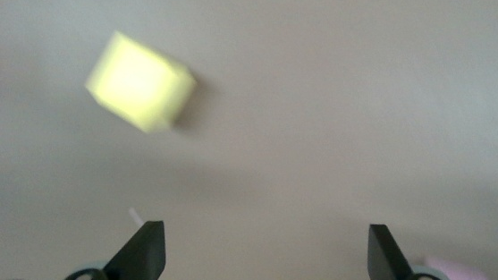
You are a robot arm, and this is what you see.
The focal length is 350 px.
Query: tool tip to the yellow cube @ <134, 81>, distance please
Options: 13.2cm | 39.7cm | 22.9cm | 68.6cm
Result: 22.9cm
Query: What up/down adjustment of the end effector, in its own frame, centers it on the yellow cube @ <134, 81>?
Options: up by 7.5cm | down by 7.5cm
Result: up by 7.5cm
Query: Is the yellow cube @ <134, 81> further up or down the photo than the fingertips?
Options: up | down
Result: up
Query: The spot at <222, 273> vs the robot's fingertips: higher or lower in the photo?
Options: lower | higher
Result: lower
